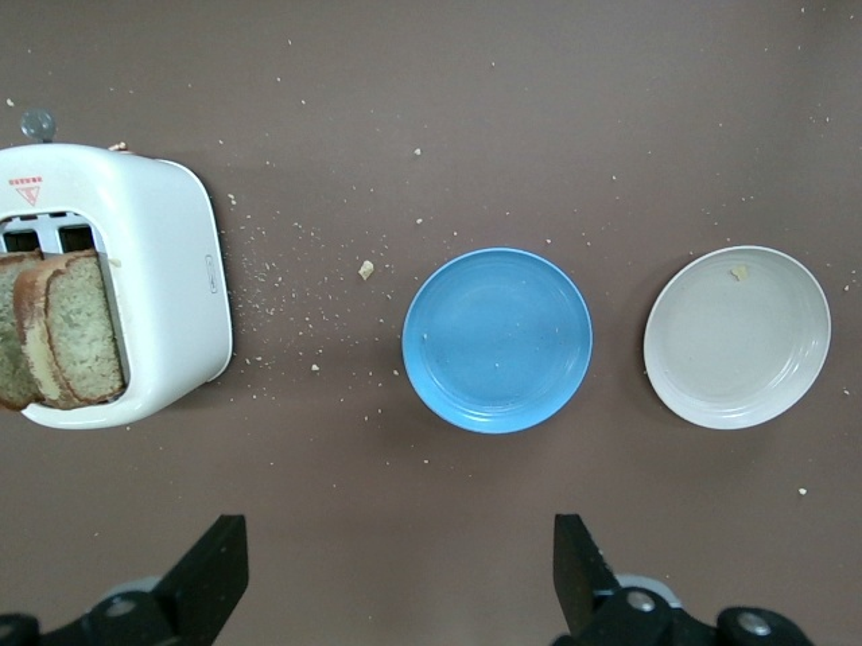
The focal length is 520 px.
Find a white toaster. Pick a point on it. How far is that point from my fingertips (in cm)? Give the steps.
Where the fingertips would meet: pixel (402, 526), depth ≈ 16.4 cm
White toaster: pixel (70, 198), depth ≈ 38.0 cm
Forward = object depth - fingertip depth = 38.0 - 16.4 = 21.6 cm
Right of the fingertips ≈ -25.8 cm
Down from the fingertips ≈ -15.8 cm
Total distance = √(forward² + right² + down²) = √(21.6² + (-25.8)² + (-15.8)²) = 37.2 cm
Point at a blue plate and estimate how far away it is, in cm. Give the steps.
Pixel: (499, 330)
Edge pixels: (430, 407), (564, 273)
Span in pixels = √((564 - 430)² + (407 - 273)²) = 190 px
Actual span ≈ 19.7 cm
Depth = focal length × actual span / span in pixels = 520 × 19.7 / 190 = 53.9 cm
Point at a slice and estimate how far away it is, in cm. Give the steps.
Pixel: (68, 337)
Edge pixels: (50, 258), (82, 406)
Span in pixels = √((82 - 50)² + (406 - 258)²) = 151 px
Actual span ≈ 10.3 cm
Depth = focal length × actual span / span in pixels = 520 × 10.3 / 151 = 35.5 cm
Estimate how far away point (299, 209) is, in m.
0.539
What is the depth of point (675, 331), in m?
0.558
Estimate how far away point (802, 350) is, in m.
0.558
